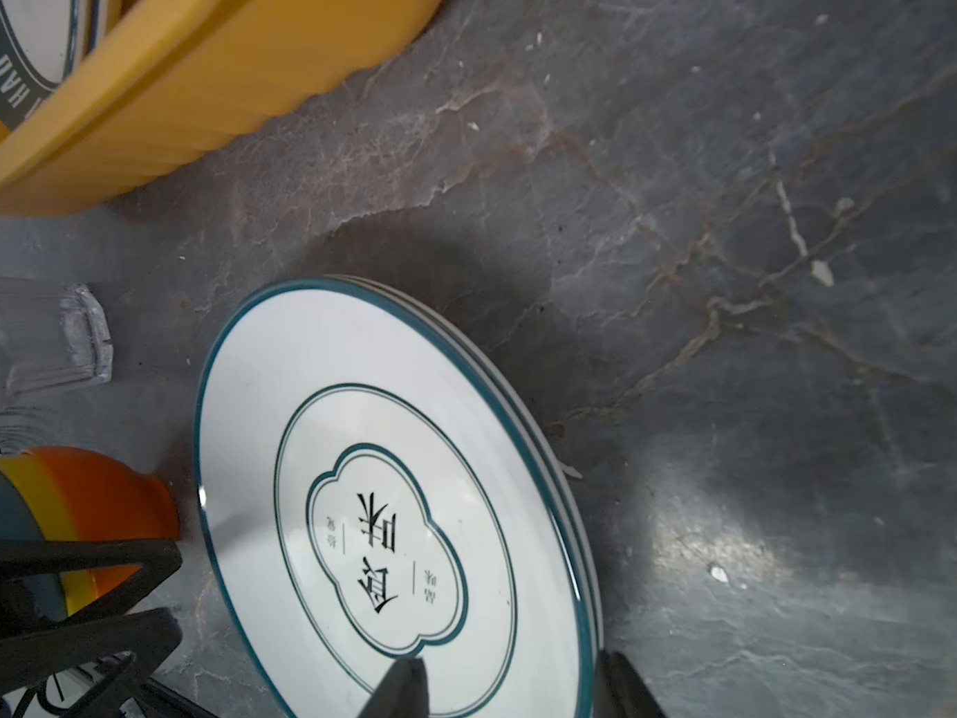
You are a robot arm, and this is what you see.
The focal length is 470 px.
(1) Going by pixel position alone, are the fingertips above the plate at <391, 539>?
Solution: no
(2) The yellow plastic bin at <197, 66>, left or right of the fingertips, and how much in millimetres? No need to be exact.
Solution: 77 mm left
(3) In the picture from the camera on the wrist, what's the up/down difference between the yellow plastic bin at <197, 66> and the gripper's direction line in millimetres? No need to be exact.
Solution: 108 mm up
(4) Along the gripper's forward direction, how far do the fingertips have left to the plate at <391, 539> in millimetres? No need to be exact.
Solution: approx. 83 mm
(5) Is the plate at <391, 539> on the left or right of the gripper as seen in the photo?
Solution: left
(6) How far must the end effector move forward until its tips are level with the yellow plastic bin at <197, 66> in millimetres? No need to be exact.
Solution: approx. 82 mm
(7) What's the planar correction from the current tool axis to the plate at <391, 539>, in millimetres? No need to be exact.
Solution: 44 mm left and 38 mm down
